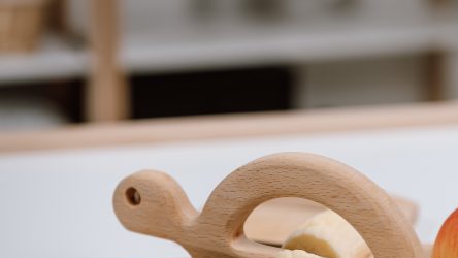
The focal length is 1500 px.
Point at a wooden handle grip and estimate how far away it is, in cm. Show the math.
Location: (272, 184)
Opposite edges: (118, 190), (421, 252)
Size in the image = √((421 − 118)² + (252 − 190)²) = 309 px
Actual size ≈ 14.6 cm
Distance = focal length × actual size ÷ size in the image = 1500 × 14.6 ÷ 309 = 70.9 cm
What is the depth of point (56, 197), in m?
1.005
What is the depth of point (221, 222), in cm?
74.1
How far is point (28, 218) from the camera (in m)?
0.956
